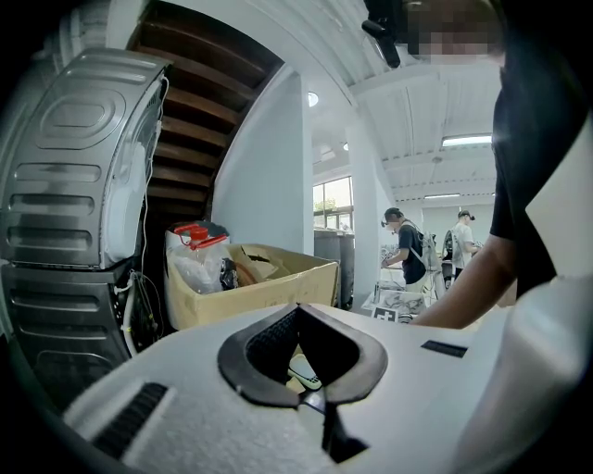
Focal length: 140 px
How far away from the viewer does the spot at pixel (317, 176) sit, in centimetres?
429.4cm

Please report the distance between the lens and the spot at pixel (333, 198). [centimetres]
426.6cm

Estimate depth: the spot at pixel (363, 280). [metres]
1.329m

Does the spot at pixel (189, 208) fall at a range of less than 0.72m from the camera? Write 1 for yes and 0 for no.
0

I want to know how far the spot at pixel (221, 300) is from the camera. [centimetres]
22.1cm

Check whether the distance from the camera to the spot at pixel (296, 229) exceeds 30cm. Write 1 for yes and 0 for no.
1

